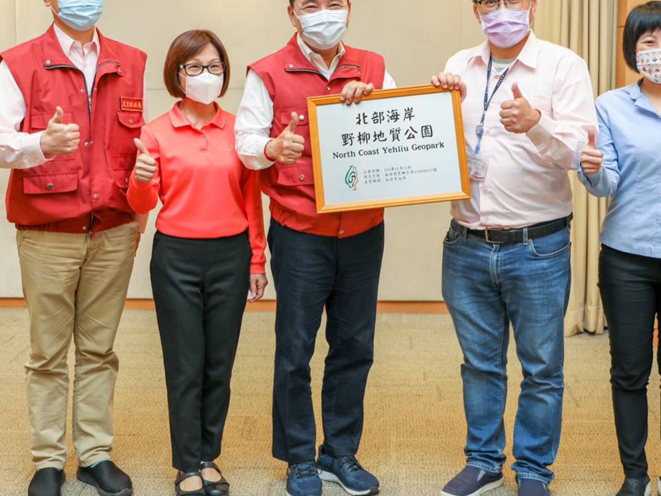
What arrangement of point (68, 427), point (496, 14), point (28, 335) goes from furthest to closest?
point (28, 335), point (68, 427), point (496, 14)

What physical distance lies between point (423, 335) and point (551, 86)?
2.73 metres

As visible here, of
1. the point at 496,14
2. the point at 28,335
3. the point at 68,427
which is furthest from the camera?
the point at 28,335

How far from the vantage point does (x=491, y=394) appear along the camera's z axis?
329 cm

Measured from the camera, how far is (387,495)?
10.9ft

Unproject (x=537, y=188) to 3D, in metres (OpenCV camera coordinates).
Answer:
(0.65, -0.19, 3.04)

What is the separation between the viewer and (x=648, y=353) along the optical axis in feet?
10.2

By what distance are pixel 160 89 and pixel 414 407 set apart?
2720mm

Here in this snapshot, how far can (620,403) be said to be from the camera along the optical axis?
3.15 metres

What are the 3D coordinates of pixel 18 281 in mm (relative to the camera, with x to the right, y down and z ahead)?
(-1935, 209, 6156)

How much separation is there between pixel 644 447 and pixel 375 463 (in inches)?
38.1

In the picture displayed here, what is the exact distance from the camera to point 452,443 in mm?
3804

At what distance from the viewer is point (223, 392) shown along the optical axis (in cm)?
328

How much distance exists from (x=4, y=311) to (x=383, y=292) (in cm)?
232

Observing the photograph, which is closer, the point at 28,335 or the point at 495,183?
the point at 495,183

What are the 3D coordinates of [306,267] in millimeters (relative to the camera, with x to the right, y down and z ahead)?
(-76, 63, 3138)

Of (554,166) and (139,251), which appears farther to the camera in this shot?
(139,251)

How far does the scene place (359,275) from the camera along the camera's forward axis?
322cm

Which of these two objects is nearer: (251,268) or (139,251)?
(251,268)

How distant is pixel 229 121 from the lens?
322 centimetres

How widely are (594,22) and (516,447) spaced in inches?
113

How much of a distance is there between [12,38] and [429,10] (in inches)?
98.3

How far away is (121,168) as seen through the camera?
3200 millimetres
